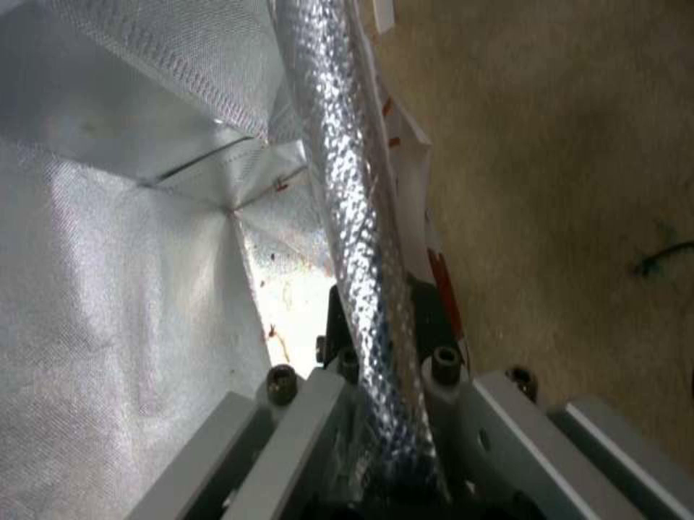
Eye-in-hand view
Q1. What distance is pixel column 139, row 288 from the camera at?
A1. 0.241 metres

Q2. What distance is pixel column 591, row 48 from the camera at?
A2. 0.763 metres

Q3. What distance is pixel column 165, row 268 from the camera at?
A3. 0.260 metres

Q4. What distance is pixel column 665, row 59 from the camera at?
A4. 0.704 metres

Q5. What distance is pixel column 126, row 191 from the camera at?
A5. 0.239 metres

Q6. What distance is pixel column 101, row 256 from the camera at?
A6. 0.219 metres

